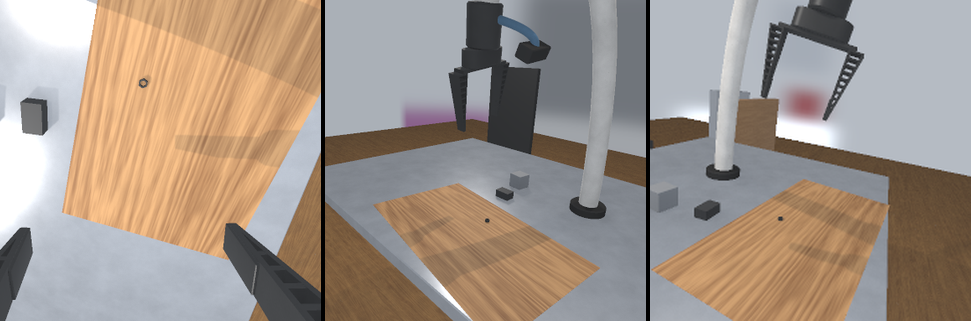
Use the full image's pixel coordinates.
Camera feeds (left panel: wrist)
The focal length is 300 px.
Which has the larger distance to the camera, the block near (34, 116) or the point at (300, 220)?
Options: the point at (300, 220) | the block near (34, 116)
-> the point at (300, 220)
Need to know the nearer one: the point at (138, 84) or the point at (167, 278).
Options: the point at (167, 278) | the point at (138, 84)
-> the point at (138, 84)
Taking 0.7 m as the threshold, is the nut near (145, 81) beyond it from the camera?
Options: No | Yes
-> No
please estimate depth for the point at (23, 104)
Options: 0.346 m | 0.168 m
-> 0.346 m
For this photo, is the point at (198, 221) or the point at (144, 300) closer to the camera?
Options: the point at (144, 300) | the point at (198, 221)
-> the point at (198, 221)
